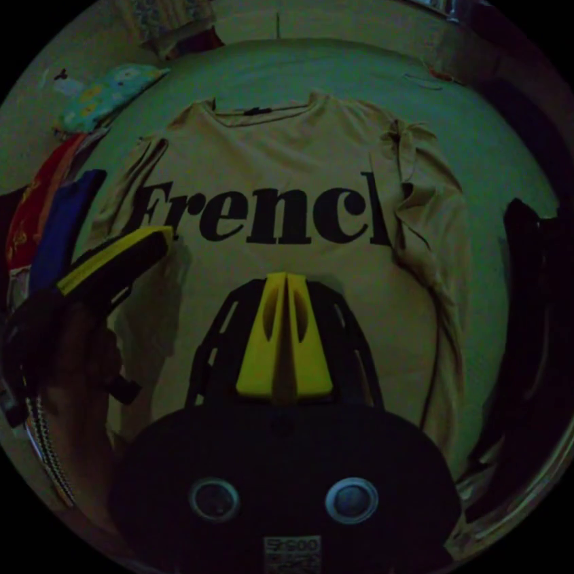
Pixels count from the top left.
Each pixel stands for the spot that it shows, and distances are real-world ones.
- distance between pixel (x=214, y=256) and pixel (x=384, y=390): 0.276 m
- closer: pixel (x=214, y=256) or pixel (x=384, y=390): pixel (x=384, y=390)
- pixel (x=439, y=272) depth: 0.195 m
